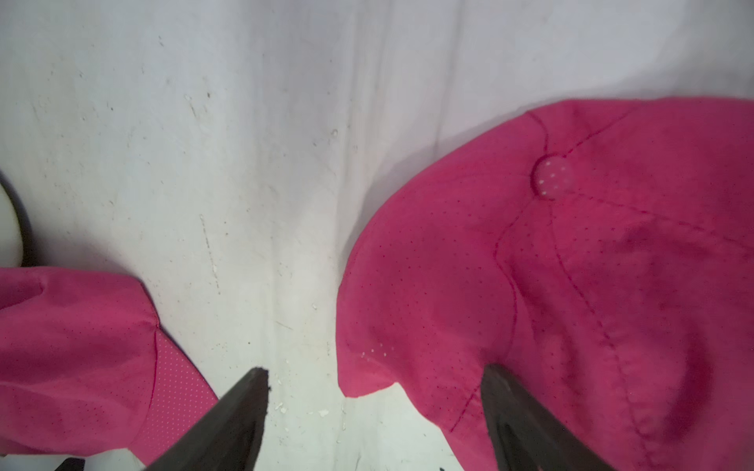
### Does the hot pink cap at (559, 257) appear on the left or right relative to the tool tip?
Looks like right.

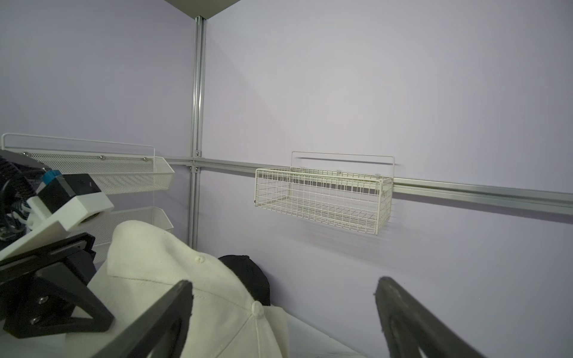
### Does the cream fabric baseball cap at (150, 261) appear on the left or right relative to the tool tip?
Looks like left.

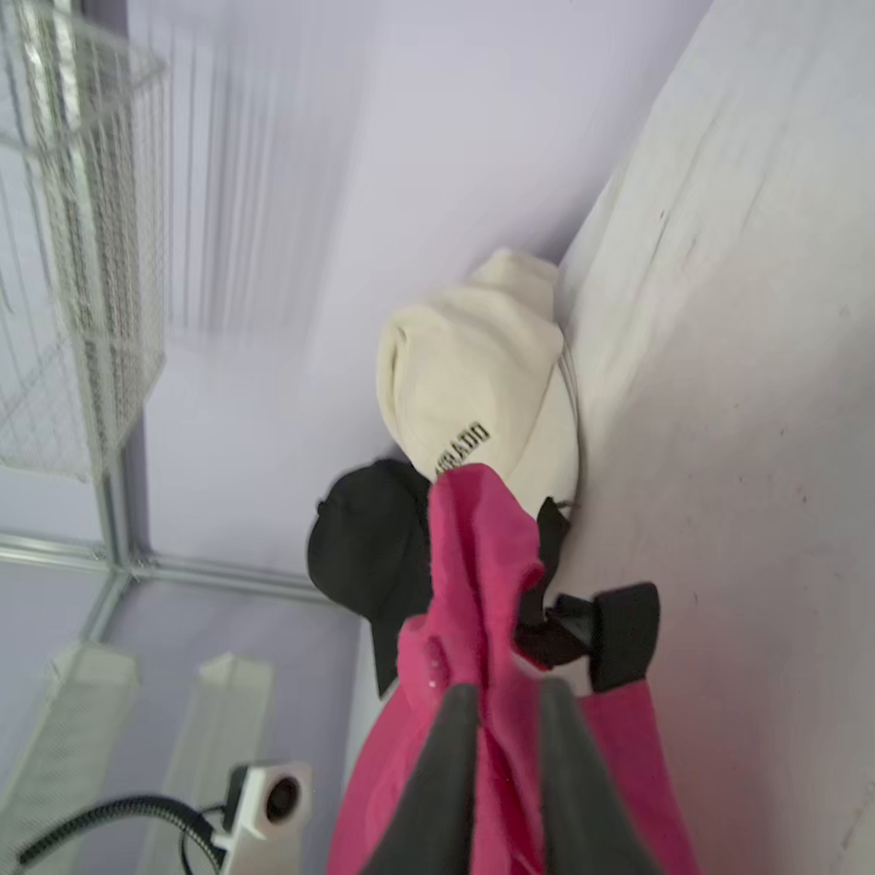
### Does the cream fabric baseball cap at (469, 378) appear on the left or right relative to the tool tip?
Looks like left.

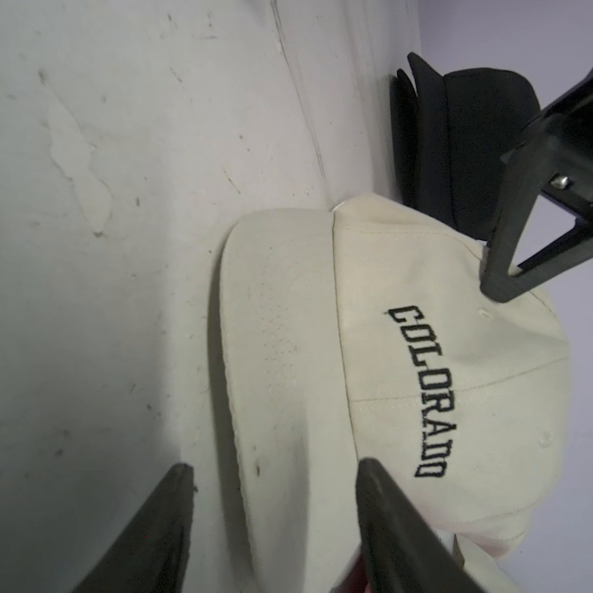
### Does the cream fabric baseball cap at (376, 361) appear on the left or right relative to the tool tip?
Looks like right.

